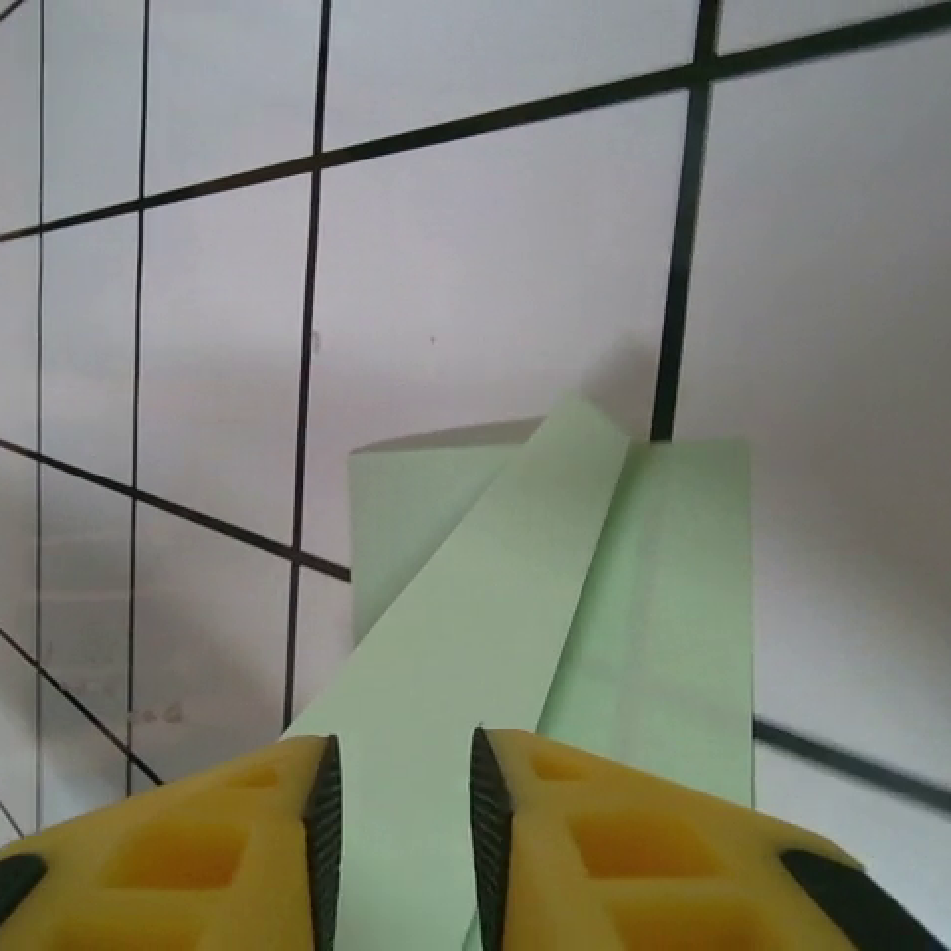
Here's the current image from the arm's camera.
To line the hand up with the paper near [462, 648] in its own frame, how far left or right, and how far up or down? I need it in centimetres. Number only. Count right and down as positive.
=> (1.2, 2.6)
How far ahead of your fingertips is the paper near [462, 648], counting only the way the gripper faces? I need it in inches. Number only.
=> 2.2
